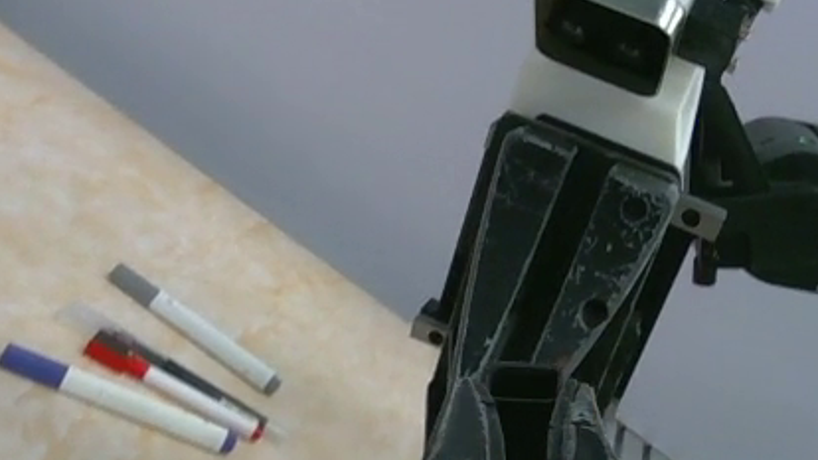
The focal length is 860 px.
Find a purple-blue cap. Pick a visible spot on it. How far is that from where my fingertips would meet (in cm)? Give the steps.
Where the fingertips would meet: at (531, 403), depth ~ 14.9 cm
Purple-blue cap: at (26, 362), depth ~ 42.3 cm
Ahead = object depth - fingertip depth = 42.3 - 14.9 = 27.4 cm
Right of the fingertips ~ -25.2 cm
Down from the fingertips ~ 1.5 cm
Straight-line distance = sqrt(ahead**2 + right**2 + down**2) = sqrt(27.4**2 + (-25.2)**2 + 1.5**2) = 37.3 cm
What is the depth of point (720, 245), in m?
0.334
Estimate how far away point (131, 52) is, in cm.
74.9
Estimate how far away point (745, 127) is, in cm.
37.0
